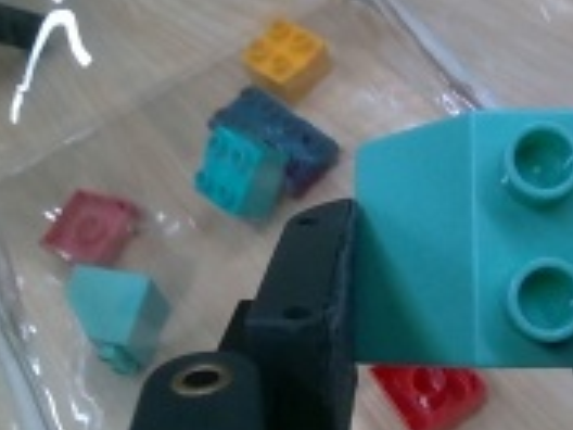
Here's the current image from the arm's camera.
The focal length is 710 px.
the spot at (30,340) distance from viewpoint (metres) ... 0.331
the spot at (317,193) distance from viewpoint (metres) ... 0.330
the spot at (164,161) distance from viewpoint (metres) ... 0.364
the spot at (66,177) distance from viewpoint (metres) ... 0.375
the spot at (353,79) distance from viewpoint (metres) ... 0.359
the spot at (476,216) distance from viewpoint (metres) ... 0.080
